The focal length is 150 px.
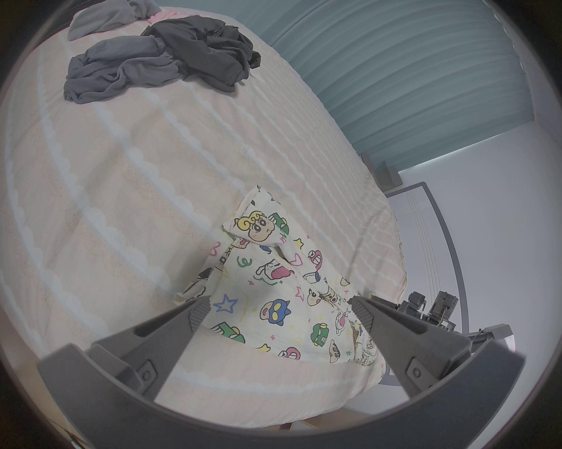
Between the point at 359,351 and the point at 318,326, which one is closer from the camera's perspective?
the point at 318,326

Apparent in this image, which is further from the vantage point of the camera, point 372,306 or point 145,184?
point 145,184

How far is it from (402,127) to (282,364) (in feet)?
5.843

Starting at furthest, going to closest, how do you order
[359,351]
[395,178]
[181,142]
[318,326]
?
[395,178] > [359,351] > [318,326] > [181,142]

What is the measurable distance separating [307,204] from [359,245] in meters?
0.286

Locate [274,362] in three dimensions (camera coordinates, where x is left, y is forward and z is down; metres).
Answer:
(0.009, 0.172, 0.198)

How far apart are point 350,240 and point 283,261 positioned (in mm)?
319

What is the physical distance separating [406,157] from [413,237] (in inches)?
36.77

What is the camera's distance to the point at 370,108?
39.00 inches

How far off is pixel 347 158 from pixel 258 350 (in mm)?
906

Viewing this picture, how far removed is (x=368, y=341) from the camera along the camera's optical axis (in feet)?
1.080

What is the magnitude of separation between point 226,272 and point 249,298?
4.0 centimetres

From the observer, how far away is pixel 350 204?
54.8 centimetres

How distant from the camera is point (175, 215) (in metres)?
0.147

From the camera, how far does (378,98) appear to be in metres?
0.894

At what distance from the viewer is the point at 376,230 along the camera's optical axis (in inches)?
25.19

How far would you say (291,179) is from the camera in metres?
0.315

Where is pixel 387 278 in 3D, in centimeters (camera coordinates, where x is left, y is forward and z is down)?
(-43.9, 52.7, 22.1)

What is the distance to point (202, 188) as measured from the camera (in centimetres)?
17.7

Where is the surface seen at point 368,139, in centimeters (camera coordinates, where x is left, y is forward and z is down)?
(-85.8, 124.2, -83.4)

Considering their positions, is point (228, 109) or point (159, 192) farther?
point (228, 109)

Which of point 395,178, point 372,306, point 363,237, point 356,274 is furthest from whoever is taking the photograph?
point 395,178

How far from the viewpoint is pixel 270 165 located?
27.9cm
